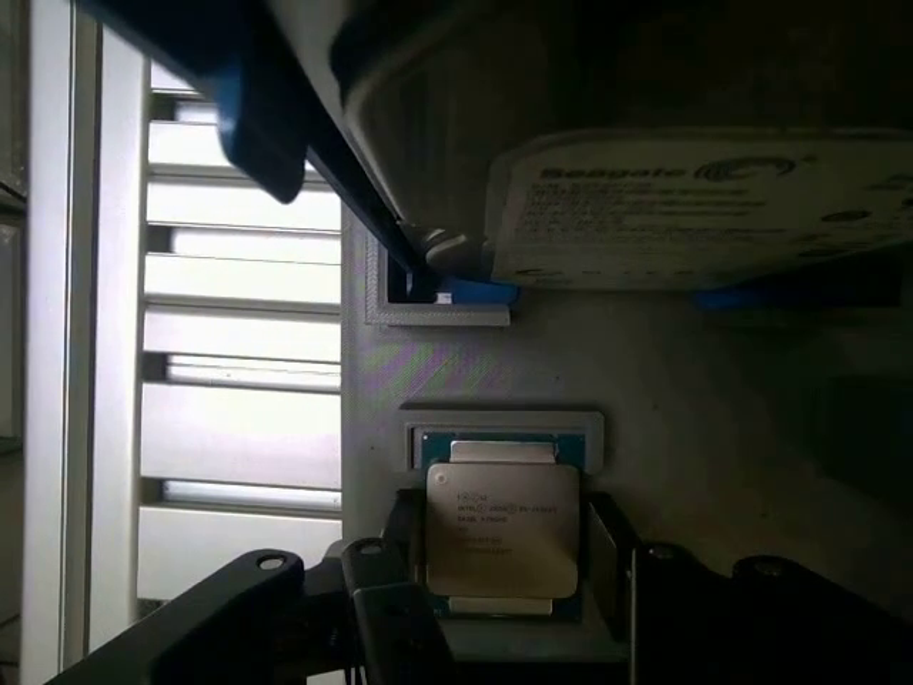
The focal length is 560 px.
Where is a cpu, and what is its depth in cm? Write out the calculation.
Location: (504, 528)
Endpoints: (502, 441), (502, 614)
Apparent size = 614 − 441 = 173 px
True size ≈ 4.6 cm
Depth = focal length × true size / apparent size = 560 × 4.6 / 173 = 14.9 cm
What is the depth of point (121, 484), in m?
0.177
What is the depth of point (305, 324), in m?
0.173
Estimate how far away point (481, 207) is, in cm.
6.7
